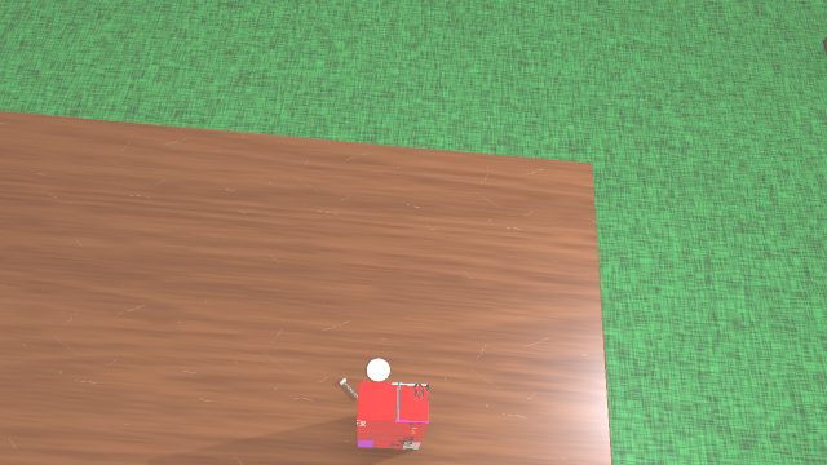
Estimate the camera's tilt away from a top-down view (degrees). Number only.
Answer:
27
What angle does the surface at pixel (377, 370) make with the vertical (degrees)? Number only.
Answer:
90
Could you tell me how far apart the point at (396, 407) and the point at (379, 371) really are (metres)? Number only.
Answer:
0.14
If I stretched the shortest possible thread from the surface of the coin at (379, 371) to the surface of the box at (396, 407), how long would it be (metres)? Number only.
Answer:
0.03
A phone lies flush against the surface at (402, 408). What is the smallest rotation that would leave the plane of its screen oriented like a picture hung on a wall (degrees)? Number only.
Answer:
90
